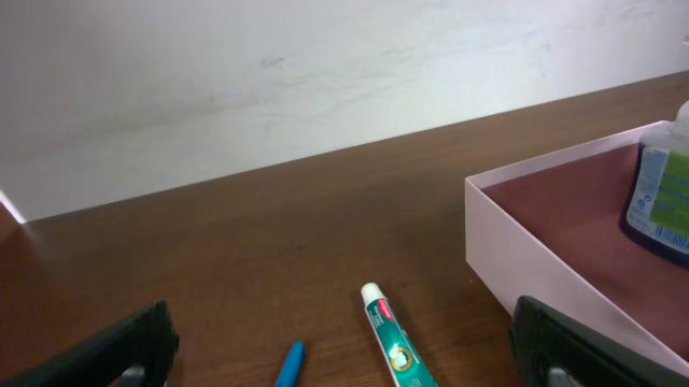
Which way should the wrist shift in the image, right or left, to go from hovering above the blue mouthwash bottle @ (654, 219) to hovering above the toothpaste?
left
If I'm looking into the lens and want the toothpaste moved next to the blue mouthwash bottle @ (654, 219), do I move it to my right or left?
left
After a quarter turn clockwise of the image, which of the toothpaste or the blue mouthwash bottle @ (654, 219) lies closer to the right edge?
the blue mouthwash bottle
